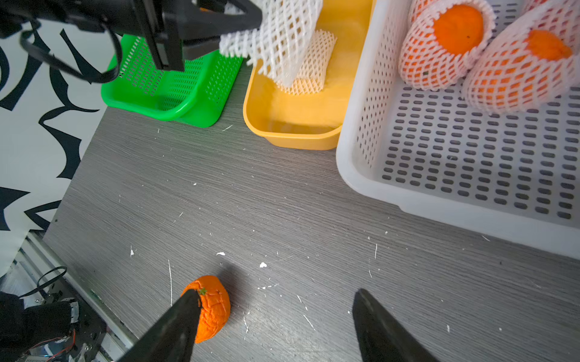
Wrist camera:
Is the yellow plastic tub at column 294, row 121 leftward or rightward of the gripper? Right
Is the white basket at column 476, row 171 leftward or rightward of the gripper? Right
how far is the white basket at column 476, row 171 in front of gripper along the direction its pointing About 15.1 cm
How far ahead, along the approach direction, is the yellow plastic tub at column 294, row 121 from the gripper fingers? About 28.0 cm
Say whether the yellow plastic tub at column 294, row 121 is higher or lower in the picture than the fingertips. Higher
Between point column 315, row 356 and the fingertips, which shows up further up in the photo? The fingertips
